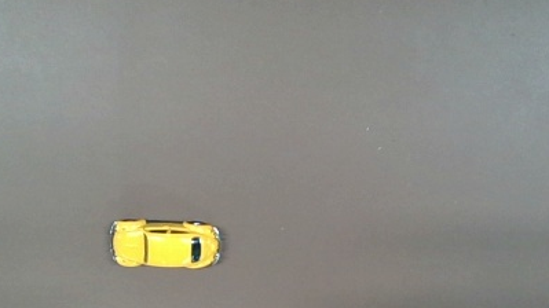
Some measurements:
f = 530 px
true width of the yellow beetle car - 4.5 centimetres
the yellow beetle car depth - 51.8 centimetres
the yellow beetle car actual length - 10.9 centimetres
